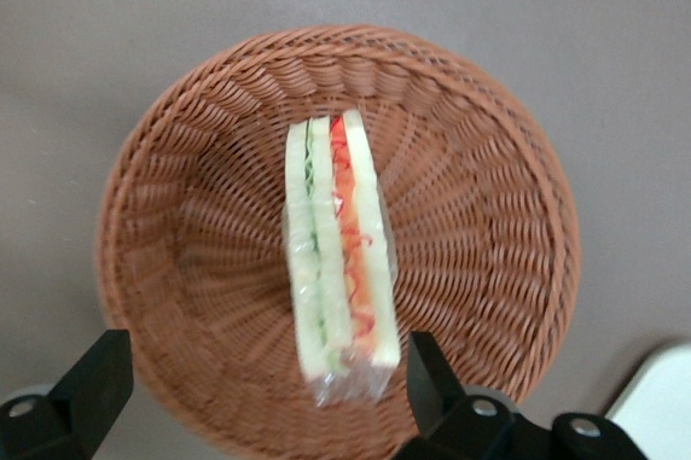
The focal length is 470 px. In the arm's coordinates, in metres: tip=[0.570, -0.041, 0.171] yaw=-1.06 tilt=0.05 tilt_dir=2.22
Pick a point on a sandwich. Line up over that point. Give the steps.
Sandwich: pixel (340, 256)
Where the gripper would land: (289, 267)
Gap right in the picture ~ 0.025 m
Gap up in the picture ~ 0.006 m
Picture right, in the arm's axes = (cos(yaw), sin(yaw)) = (cos(-1.06), sin(-1.06)) = (0.489, -0.872)
Picture up, in the arm's axes = (-sin(yaw), cos(yaw)) = (0.872, 0.489)
Move = gap right * picture right + gap up * picture up = 0.025 * (0.489, -0.872) + 0.006 * (0.872, 0.489) = (0.017, -0.019) m
Goal = tip + move = (0.570, -0.041) + (0.017, -0.019) = (0.587, -0.060) m
Distance to move = sqrt(0.017**2 + (-0.019)**2) = 0.025 m
Lined up before the move (within 0.02 m)? 0.025 >= 0.02, so no
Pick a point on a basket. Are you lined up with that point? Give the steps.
Basket: pixel (161, 146)
Where the gripper would land: (289, 267)
Gap right in the picture ~ -0.081 m
Gap up in the picture ~ 0.057 m
Picture right, in the arm's axes = (cos(yaw), sin(yaw)) = (cos(-1.06), sin(-1.06)) = (0.489, -0.872)
Picture up, in the arm's axes = (-sin(yaw), cos(yaw)) = (0.872, 0.489)
Move = gap right * picture right + gap up * picture up = -0.081 * (0.489, -0.872) + 0.057 * (0.872, 0.489) = (0.010, 0.099) m
Goal = tip + move = (0.570, -0.041) + (0.010, 0.099) = (0.580, 0.058) m
Distance to move = sqrt(0.010**2 + 0.099**2) = 0.100 m
Lined up (within 0.02 m)? 0.100 >= 0.02, so no
